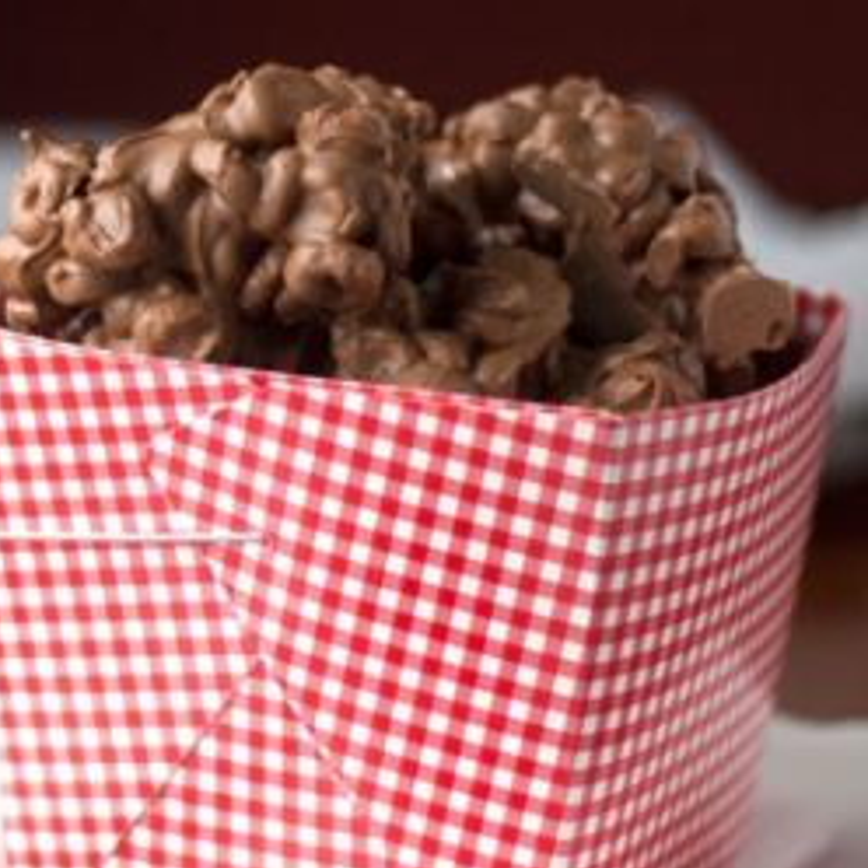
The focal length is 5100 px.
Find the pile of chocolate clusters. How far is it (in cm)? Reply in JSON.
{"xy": [400, 243], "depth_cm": 66.7}
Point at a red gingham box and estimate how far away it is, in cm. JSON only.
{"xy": [372, 677], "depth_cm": 68.2}
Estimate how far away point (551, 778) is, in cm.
67.6
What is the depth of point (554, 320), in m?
0.67
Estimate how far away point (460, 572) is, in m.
0.67
